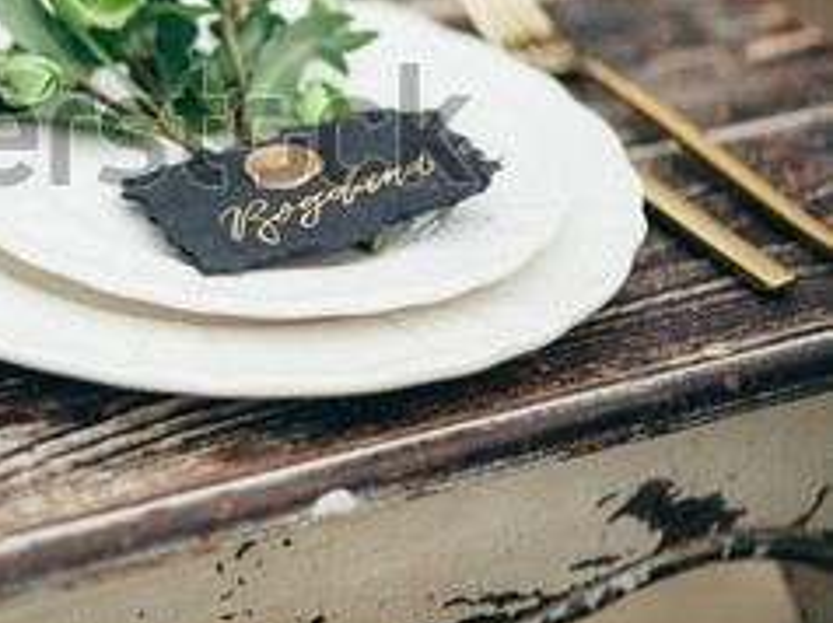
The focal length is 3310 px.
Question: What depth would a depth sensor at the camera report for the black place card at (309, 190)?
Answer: Roughly 1041 mm.

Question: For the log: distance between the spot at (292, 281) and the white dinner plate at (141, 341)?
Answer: Straight line: 51 mm.

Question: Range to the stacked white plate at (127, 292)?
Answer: It's 991 mm away.

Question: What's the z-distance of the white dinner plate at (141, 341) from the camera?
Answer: It's about 998 mm away.

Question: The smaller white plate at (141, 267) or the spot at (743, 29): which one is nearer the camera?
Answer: The smaller white plate at (141, 267), it seems.

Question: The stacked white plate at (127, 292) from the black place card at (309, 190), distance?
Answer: They're about 83 mm apart.

